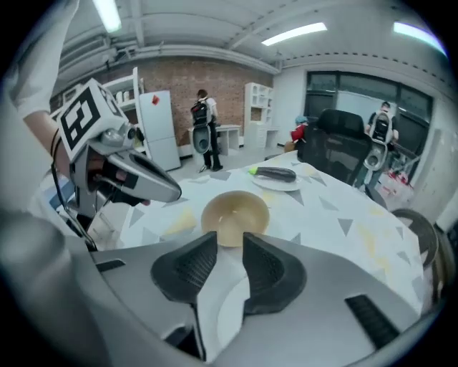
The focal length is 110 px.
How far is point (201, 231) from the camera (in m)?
0.20
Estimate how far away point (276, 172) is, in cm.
33.5
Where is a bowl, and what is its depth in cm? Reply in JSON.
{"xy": [232, 213], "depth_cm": 22.4}
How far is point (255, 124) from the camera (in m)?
2.78
